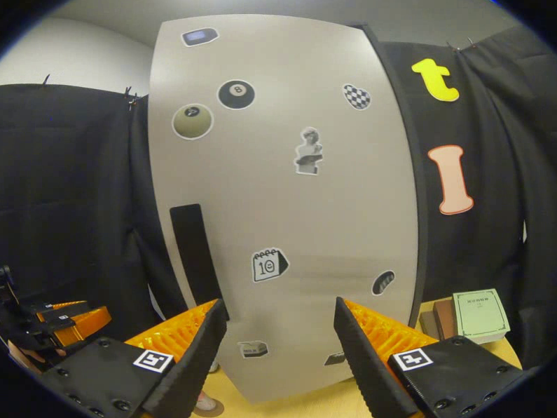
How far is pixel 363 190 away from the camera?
0.28m

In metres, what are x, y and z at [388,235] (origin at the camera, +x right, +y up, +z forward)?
(0.162, -0.044, 0.299)

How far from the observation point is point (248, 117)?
25.0 centimetres

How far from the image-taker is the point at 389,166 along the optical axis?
29.0 centimetres

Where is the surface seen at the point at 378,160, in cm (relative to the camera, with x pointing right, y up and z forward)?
(14.1, 7.8, 28.6)

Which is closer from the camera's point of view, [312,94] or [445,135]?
[312,94]

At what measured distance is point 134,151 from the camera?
689mm

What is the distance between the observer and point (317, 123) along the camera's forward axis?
0.875 feet

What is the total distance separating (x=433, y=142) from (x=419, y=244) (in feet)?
2.16

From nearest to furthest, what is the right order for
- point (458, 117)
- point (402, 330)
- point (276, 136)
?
point (402, 330)
point (276, 136)
point (458, 117)

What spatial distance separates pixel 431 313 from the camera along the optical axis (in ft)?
1.81

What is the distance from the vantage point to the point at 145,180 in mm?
687

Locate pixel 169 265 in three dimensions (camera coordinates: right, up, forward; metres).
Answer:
(-0.378, -0.221, 0.687)

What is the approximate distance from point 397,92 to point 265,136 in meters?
0.24

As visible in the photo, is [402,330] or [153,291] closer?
[402,330]

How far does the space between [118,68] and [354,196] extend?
2427 mm

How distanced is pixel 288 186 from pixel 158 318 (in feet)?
2.71

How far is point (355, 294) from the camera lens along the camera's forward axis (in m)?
0.30

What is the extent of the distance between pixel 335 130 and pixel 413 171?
14.4 cm

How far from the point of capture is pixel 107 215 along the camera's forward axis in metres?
0.67

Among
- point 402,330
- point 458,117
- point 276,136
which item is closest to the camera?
point 402,330

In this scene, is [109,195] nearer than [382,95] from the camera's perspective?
No

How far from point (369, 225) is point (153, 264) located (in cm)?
71.9
